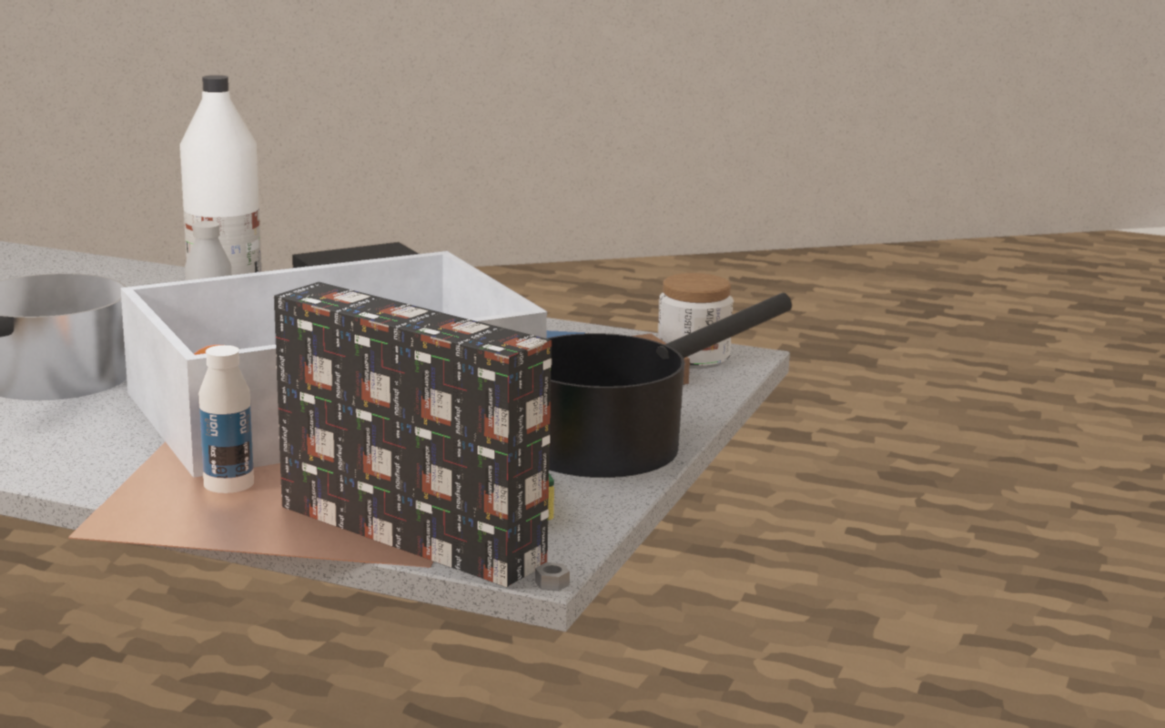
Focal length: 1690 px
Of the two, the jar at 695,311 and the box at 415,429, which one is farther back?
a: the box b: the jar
b
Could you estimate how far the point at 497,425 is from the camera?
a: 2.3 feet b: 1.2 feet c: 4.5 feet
c
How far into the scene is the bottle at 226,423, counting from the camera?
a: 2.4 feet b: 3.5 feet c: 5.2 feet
c
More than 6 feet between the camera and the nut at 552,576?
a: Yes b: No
b
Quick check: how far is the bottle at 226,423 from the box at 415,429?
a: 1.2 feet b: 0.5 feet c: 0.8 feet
c
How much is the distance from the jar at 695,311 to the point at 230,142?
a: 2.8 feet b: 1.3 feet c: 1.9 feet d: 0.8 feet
c
